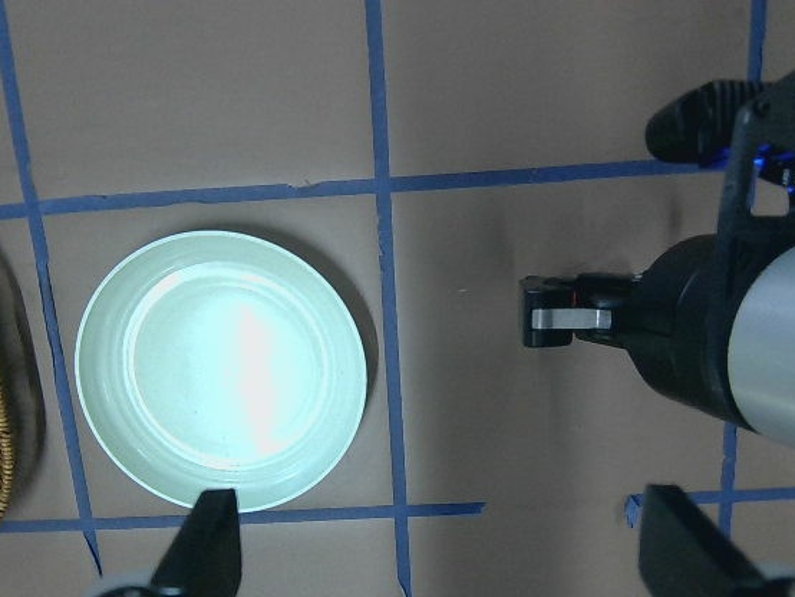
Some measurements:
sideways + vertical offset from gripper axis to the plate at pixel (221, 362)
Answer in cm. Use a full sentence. The in-plane displacement from the gripper axis to the plate at pixel (221, 362) amounts to 13.6 cm left and 3.9 cm down.
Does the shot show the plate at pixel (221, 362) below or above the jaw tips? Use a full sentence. The plate at pixel (221, 362) appears above the jaw tips in the shot.
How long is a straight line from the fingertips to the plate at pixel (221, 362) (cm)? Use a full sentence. The distance from the fingertips to the plate at pixel (221, 362) is 33.5 cm.
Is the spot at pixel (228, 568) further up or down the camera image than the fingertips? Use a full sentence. In the camera image, the spot at pixel (228, 568) appears further down.
